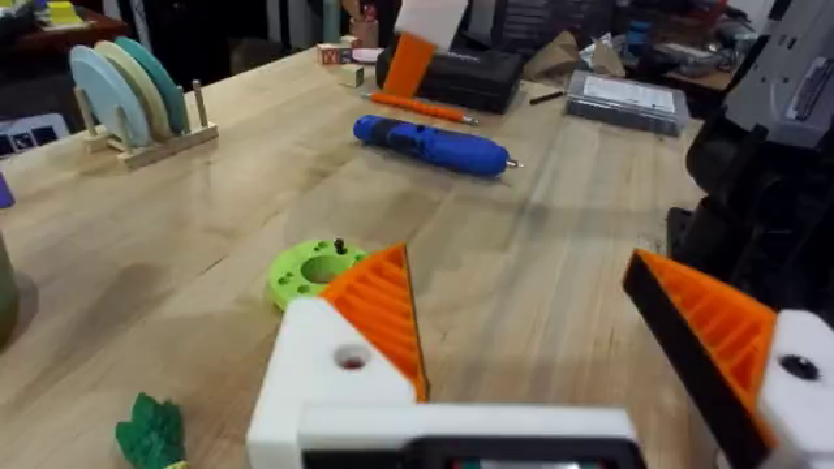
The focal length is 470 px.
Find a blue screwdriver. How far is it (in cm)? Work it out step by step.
Pixel: (430, 146)
Edges: (353, 125), (509, 164)
Size in pixels = sqrt((509 - 353)^2 + (164 - 125)^2) = 161 px
Real size ≈ 21.1 cm
Distance from the camera = focal length * real size / size in pixels = 470 * 21.1 / 161 = 61.6 cm
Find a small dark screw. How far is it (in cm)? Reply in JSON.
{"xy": [340, 245], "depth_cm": 41.7}
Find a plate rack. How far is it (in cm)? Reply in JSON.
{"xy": [172, 147], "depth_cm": 57.1}
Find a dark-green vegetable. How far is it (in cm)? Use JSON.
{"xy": [151, 430], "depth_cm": 26.7}
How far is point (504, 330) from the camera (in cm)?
39.0
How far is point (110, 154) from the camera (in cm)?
55.9
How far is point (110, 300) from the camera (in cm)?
37.6
